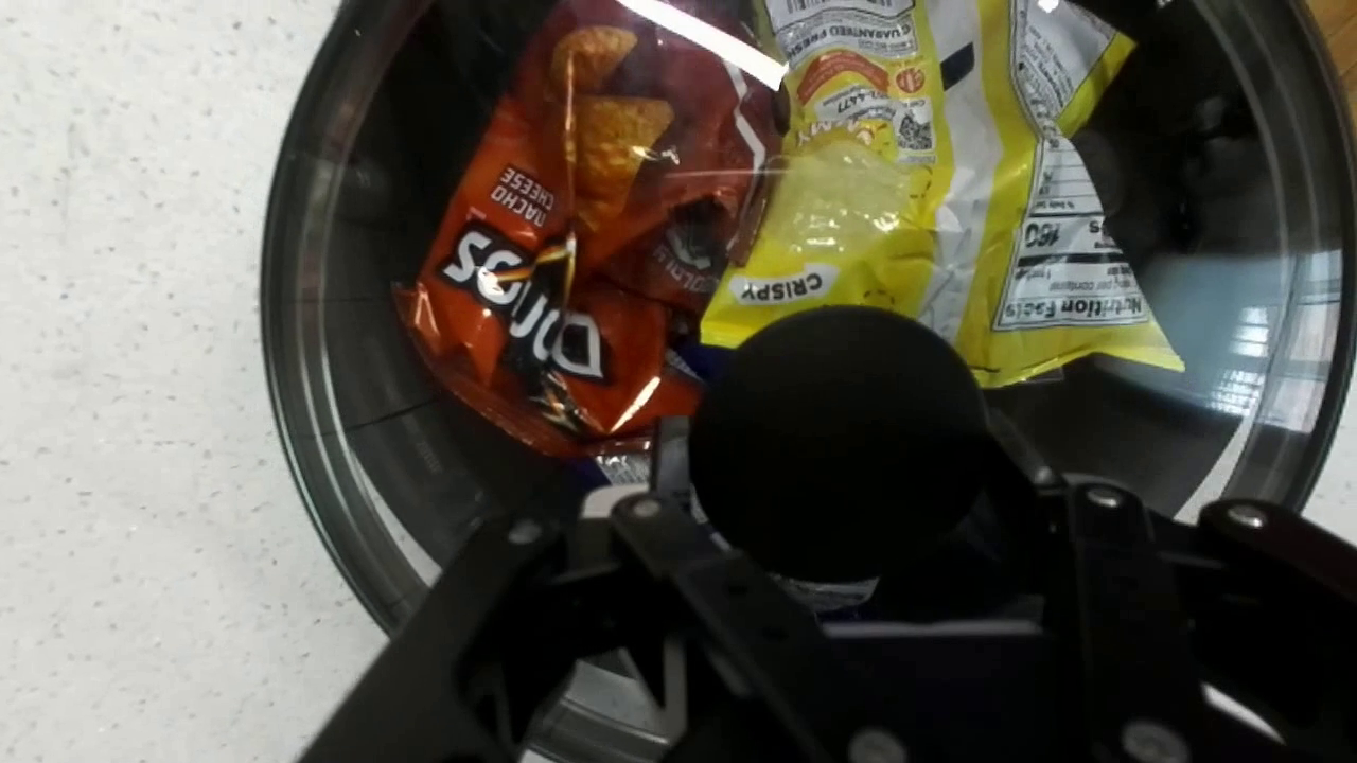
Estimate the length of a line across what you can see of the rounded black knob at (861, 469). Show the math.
True span ≈ 5.4 cm
Opposite edges: (745, 341), (931, 546)
Apparent span = √((931 - 745)² + (546 - 341)²) = 277 px
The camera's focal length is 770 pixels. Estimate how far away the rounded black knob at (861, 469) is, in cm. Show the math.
Distance from the camera = focal length × true span / apparent span = 770 × 5.4 / 277 = 15.0 cm
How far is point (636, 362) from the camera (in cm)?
21.4
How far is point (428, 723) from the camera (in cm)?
7.9
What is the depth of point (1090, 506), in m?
0.113
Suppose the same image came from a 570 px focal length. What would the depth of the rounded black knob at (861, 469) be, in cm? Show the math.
Distance from the camera = focal length × true span / apparent span = 570 × 5.4 / 277 = 11.1 cm
